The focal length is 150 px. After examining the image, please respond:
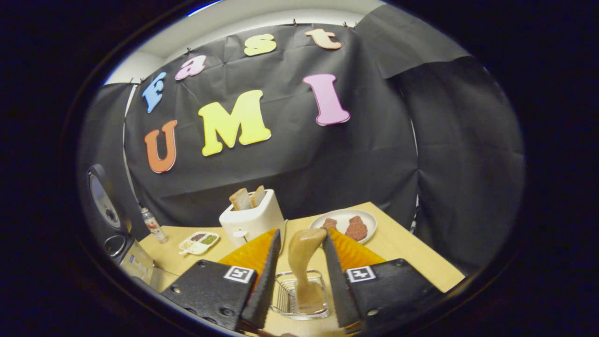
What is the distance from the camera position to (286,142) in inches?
24.76

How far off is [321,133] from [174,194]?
84.7cm

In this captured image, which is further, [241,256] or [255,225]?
[255,225]

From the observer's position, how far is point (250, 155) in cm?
63.3

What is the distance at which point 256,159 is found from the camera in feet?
2.084

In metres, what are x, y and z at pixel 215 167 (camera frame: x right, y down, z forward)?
(-0.402, -0.021, 0.624)

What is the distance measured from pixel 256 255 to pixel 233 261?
1.8cm

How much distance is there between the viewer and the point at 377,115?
629 millimetres

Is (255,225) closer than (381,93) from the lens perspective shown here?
Yes

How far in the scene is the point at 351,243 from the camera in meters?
0.106

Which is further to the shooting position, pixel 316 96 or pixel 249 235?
pixel 316 96

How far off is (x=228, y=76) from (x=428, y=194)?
1307 millimetres

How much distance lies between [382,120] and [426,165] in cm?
36.3

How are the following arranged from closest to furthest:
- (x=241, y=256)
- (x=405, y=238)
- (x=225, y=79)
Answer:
1. (x=241, y=256)
2. (x=405, y=238)
3. (x=225, y=79)

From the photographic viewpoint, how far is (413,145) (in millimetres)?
642

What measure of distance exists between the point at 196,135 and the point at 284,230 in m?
0.637

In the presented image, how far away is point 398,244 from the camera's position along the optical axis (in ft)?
0.887

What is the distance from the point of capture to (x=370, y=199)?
2.325 ft

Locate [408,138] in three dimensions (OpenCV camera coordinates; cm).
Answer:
(57.5, -20.0, 63.6)

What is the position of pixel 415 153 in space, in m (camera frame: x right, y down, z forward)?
(0.635, -0.113, 0.650)

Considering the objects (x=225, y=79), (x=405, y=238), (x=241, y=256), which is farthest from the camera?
(x=225, y=79)

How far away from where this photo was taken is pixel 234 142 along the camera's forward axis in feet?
2.053

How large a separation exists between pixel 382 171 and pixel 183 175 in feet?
3.340
